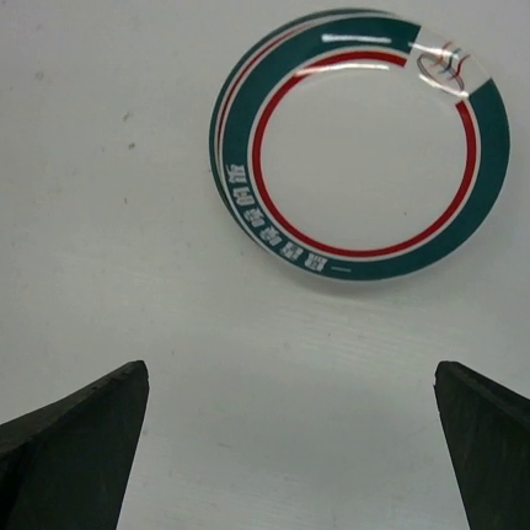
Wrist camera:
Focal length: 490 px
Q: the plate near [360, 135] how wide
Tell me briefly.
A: Close to 0.21 meters.
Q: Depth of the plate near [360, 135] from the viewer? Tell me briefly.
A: Depth: 0.37 meters.
